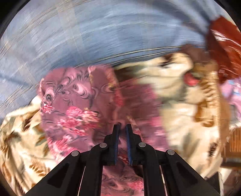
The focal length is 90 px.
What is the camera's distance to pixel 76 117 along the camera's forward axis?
135 mm

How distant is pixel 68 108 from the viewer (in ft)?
0.448

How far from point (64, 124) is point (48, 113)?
4.5cm

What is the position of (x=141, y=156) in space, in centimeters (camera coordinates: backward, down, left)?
(-6.1, 4.1, -1.5)

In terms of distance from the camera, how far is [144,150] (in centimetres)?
6.1

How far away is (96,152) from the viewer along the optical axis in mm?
59

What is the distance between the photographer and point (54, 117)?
0.439ft

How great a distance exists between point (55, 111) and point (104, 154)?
13.0cm

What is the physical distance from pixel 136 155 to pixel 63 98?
14.2 centimetres

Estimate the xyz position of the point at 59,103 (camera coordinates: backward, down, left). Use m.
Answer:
(-0.136, 0.002, 0.108)

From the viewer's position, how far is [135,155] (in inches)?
2.43

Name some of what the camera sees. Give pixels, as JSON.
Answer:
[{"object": "red-brown patterned cloth", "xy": [222, 45]}, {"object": "pink floral garment", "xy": [72, 105]}, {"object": "blue checked sheet", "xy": [105, 30]}, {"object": "cream leaf-patterned blanket", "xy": [18, 135]}]

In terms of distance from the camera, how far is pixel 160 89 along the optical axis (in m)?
0.200

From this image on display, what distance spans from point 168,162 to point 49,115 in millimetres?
188

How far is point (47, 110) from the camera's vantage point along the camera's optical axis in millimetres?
135
